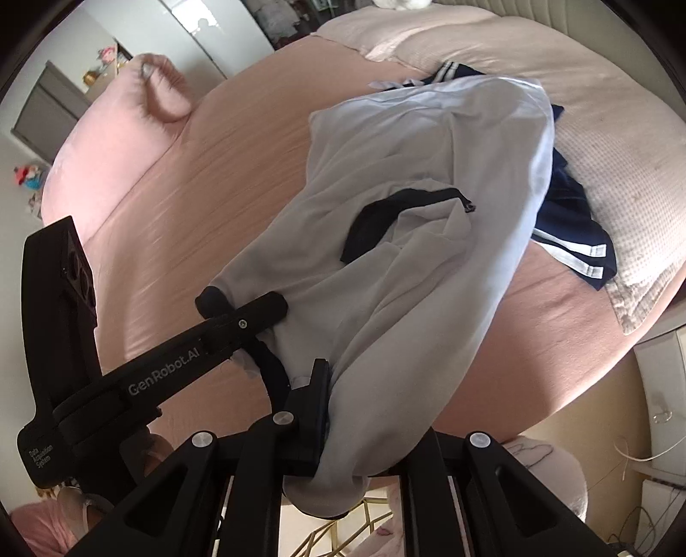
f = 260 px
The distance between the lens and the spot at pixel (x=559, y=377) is 15cm.
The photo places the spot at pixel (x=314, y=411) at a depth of 8cm.
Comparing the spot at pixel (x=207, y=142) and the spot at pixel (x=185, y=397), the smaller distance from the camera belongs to the spot at pixel (x=185, y=397).
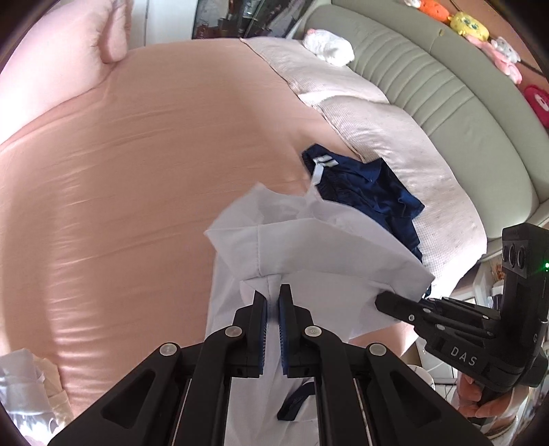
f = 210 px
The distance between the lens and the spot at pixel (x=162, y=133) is 36cm.
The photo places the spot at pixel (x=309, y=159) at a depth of 42cm.
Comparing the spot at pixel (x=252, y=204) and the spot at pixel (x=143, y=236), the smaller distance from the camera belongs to the spot at pixel (x=252, y=204).
